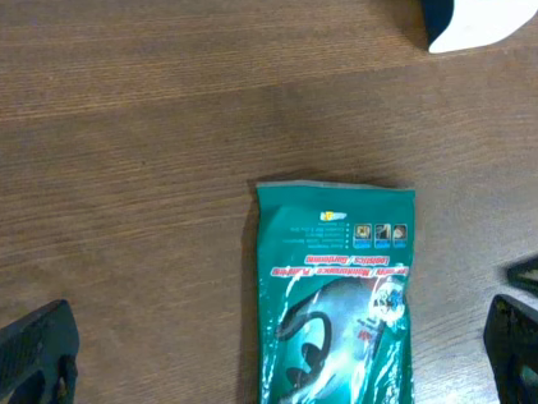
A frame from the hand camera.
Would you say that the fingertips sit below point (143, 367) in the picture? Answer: no
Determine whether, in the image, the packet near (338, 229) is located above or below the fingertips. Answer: above
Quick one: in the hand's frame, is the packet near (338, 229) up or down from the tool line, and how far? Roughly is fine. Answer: 12 centimetres down
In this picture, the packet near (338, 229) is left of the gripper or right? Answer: right
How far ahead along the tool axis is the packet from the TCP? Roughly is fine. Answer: 21 centimetres
